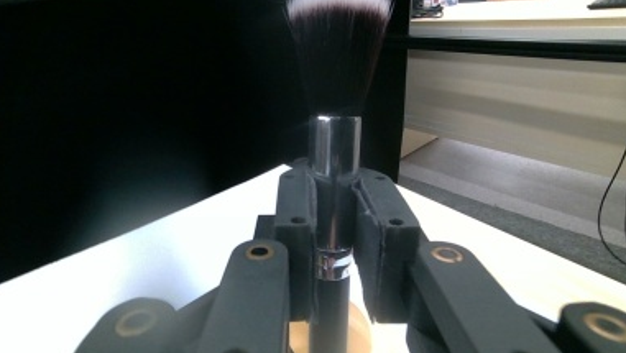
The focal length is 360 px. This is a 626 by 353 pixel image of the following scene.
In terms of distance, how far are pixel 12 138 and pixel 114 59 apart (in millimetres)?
305

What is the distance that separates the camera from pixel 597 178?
1.22 metres

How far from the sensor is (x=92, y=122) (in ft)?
2.93

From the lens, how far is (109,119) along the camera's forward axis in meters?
0.91

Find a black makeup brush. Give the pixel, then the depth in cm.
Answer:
[334,104], 8.2 cm

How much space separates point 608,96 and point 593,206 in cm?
54.9

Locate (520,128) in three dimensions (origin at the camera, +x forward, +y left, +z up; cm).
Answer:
(135.8, -77.4, 17.9)

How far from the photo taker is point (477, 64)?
54.82 inches

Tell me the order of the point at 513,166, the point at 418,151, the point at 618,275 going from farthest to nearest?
1. the point at 418,151
2. the point at 513,166
3. the point at 618,275

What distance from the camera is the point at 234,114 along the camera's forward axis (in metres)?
1.07

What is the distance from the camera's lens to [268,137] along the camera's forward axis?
45.08 inches

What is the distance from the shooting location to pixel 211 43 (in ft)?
3.19

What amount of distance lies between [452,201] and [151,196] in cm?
125.2

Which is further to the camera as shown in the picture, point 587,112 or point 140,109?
point 587,112

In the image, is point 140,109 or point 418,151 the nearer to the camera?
point 140,109

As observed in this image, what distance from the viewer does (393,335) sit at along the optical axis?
0.981 feet

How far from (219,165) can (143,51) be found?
37.6 cm

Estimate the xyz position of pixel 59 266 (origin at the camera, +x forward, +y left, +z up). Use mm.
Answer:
(430, 315, -113)
